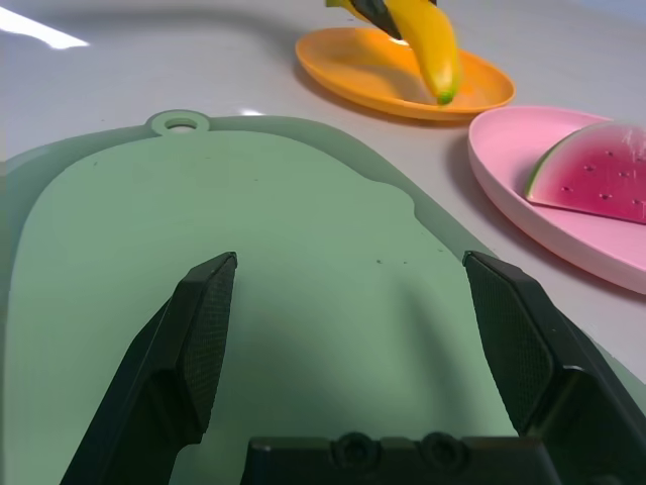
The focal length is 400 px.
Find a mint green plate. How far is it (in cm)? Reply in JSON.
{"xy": [353, 333], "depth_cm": 15.9}
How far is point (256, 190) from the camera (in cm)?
21.4
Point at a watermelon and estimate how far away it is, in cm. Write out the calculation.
Position in the image: (593, 172)
Edges: (584, 213), (600, 123)
Span in pixels = √((600 - 584)² + (213 - 123)²) = 91 px
Physical span ≈ 5.3 cm
Distance from the camera = focal length · physical span / span in pixels = 400 · 5.3 / 91 = 23.3 cm
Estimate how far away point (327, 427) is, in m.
0.13
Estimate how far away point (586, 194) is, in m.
0.23
